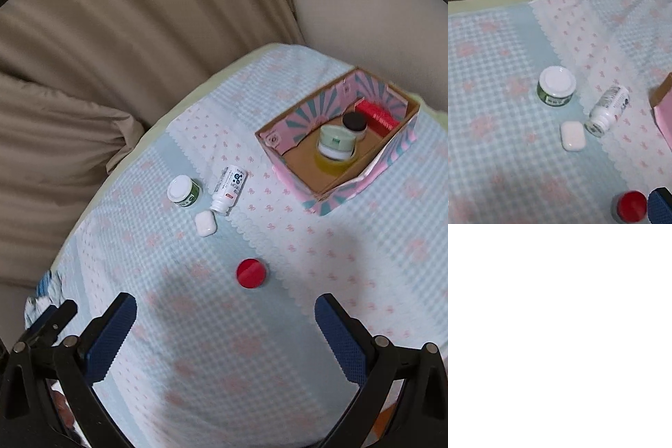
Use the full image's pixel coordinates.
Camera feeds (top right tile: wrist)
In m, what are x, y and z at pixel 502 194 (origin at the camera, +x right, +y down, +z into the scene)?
(-0.095, 0.137, 0.372)

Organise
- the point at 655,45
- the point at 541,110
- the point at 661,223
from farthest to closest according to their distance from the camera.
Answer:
the point at 655,45 > the point at 541,110 > the point at 661,223

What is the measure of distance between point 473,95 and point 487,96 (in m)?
0.029

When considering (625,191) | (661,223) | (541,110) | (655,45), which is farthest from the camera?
(655,45)

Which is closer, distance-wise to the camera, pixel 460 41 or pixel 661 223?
pixel 661 223

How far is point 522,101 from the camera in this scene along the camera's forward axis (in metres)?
0.475

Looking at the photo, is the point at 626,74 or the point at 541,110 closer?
the point at 541,110

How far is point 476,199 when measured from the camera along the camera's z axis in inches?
14.13

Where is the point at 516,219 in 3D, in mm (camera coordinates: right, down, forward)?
(-69, 174, 355)

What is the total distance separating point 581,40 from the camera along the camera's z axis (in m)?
0.601

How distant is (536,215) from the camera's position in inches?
14.31

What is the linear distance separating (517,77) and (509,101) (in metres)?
0.065

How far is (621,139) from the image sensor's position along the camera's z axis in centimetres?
46.9

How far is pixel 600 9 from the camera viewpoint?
684 mm

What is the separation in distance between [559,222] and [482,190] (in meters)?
0.140

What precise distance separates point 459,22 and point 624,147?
1.666ft

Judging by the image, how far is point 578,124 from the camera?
1.509 ft

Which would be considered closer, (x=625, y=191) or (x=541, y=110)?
(x=625, y=191)

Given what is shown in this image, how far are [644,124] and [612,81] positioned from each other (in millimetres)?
126

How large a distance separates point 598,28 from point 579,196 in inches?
18.03

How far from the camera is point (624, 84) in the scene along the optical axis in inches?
21.63

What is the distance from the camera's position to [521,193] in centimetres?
37.9

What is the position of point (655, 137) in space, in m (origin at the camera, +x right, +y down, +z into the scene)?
(0.208, 0.054, 0.485)
